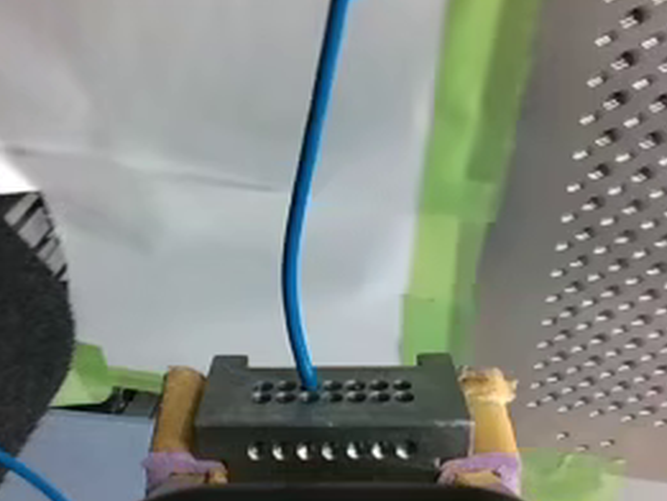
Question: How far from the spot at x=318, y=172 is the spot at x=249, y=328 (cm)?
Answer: About 15.2 cm.

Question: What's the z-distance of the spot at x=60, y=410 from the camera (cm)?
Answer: About 62.9 cm.

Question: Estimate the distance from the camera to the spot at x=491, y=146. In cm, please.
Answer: About 39.5 cm.

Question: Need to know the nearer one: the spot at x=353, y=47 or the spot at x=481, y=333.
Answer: The spot at x=353, y=47.

